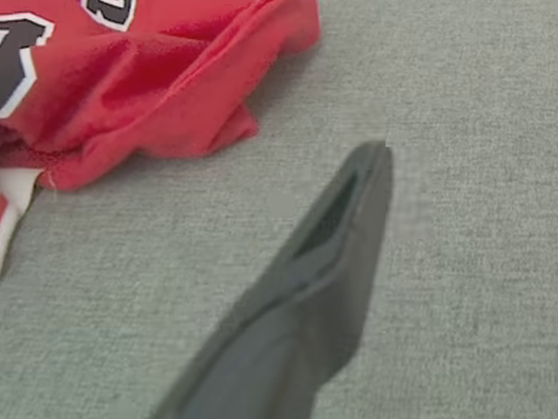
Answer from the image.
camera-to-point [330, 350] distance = 8.9 cm
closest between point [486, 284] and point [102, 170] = point [486, 284]
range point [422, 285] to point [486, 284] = 1.9 cm
